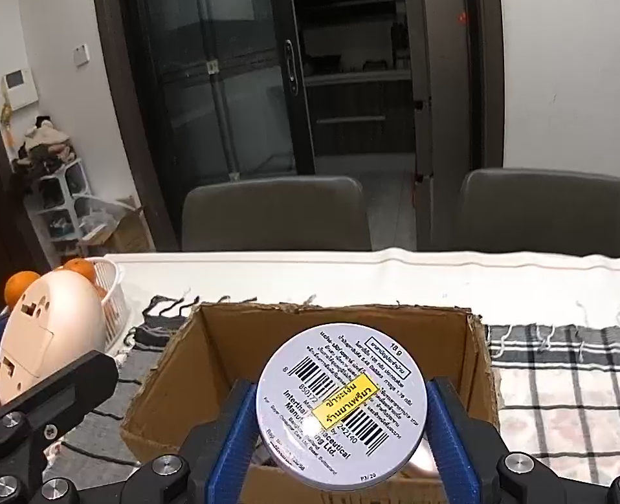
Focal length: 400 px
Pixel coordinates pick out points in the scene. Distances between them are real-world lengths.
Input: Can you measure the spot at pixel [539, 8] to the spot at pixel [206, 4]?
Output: Around 1.23 m.
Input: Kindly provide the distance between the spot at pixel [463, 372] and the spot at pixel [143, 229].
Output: Around 1.80 m.
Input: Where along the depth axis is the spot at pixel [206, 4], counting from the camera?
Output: Around 1.35 m.
